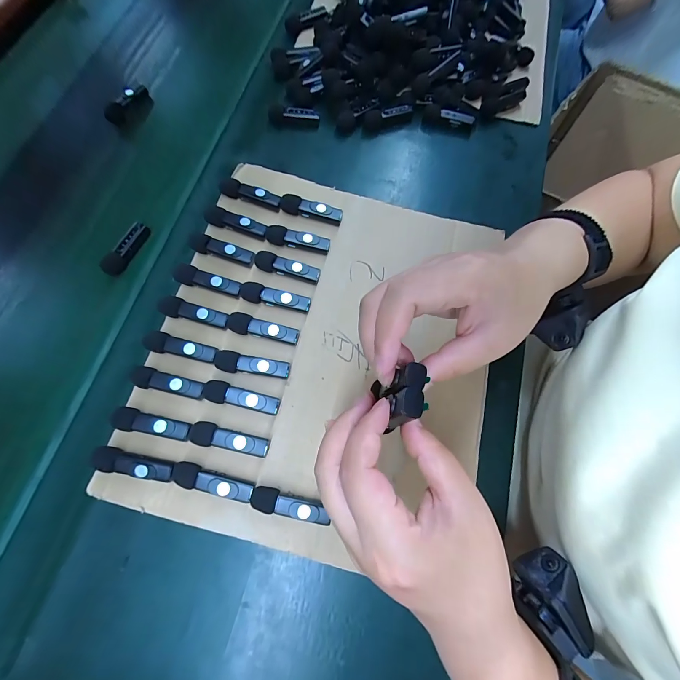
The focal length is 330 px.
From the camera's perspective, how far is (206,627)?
262 millimetres

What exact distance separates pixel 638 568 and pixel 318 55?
22.76 inches

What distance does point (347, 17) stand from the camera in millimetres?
422

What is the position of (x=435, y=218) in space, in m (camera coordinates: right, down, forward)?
(0.105, -0.133, 0.359)

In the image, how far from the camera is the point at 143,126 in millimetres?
436

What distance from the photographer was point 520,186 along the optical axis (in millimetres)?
392

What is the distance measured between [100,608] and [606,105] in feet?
3.215

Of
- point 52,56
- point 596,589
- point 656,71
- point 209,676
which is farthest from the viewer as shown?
point 656,71

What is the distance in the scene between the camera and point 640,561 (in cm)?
17.1

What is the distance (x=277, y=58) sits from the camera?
427 millimetres

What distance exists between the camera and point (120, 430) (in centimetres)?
27.1

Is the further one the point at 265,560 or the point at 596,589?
the point at 265,560

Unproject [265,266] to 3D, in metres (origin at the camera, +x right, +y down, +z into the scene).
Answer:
(-0.074, -0.072, 0.324)

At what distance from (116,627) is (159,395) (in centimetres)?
18.1

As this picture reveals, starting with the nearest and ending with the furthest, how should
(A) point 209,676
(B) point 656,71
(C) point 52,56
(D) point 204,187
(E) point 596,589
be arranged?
(E) point 596,589, (A) point 209,676, (D) point 204,187, (C) point 52,56, (B) point 656,71

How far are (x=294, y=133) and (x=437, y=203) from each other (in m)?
0.203

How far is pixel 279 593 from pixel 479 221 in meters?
0.434

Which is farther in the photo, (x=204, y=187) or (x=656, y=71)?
(x=656, y=71)

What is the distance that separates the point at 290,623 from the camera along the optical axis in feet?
0.872

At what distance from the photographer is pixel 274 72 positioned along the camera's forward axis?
432 millimetres

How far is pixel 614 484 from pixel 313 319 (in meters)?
0.247

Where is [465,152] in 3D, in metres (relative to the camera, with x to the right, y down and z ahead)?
(0.161, -0.241, 0.420)

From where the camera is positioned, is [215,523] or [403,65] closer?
[215,523]
